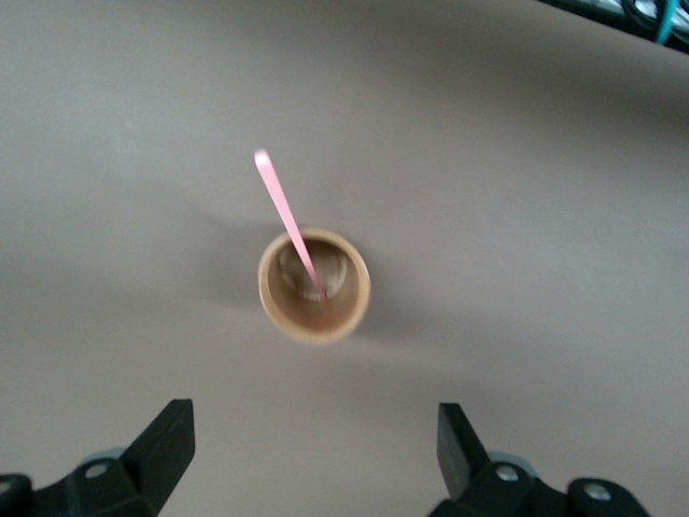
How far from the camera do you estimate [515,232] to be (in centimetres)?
43.6

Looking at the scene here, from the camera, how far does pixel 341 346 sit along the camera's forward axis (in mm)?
439

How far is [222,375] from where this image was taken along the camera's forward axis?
43.4cm

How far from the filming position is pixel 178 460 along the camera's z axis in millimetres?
136

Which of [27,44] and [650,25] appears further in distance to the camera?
[650,25]

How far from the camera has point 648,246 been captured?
44.7 centimetres

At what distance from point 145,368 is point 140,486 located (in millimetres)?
355

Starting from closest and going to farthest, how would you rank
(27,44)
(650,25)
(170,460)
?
(170,460) → (27,44) → (650,25)

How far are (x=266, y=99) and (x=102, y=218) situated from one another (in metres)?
0.20

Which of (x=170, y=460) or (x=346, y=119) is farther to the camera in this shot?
(x=346, y=119)

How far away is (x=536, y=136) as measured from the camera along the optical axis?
0.43 metres

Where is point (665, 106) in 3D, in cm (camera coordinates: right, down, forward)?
(33.2, -16.1, 43.1)

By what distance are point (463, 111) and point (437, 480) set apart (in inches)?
15.73

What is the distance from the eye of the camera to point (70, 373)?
1.393 ft

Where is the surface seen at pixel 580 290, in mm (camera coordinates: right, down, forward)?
(253, 33, 448)

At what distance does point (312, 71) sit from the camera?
40.5 centimetres

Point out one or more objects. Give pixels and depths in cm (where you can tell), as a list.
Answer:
- tan cup [309,288]
- chopstick [286,221]: 27.3 cm

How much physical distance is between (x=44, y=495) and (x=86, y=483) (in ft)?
0.04
